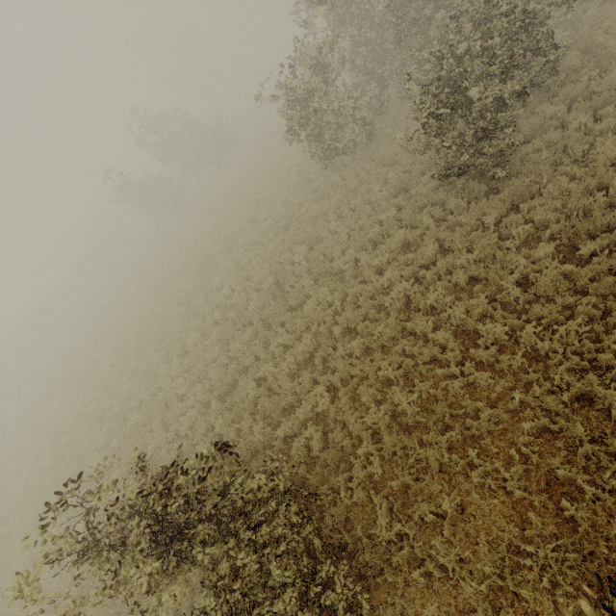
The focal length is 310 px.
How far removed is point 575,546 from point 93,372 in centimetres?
2072

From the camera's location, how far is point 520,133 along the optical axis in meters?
10.0

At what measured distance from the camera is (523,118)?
34.2 ft

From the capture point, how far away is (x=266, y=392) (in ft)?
31.9

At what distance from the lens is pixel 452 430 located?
6.57 metres

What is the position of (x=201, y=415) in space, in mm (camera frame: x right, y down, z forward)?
(-3831, 3865, 11094)

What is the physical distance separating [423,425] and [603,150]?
840 cm

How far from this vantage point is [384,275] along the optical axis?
9.17 metres

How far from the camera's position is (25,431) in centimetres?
1758

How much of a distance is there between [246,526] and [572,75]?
16.0 metres

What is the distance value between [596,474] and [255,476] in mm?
5687

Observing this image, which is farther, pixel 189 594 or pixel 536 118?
pixel 536 118

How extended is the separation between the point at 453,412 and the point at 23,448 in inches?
854

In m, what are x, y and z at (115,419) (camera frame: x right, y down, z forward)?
(-8.41, 4.84, 13.42)

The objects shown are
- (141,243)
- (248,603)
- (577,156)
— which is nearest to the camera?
(248,603)

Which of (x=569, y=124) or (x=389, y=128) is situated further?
(x=389, y=128)

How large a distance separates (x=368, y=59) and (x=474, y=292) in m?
12.9

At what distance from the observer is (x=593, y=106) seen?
29.1 feet

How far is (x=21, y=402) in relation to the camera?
2164 cm

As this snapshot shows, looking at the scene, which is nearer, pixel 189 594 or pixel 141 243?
pixel 189 594

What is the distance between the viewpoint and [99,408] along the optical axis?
48.9 feet

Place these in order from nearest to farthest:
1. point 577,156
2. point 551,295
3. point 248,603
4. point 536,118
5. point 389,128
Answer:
1. point 248,603
2. point 551,295
3. point 577,156
4. point 536,118
5. point 389,128

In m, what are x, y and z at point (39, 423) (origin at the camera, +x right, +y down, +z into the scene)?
(-14.99, 6.43, 17.22)
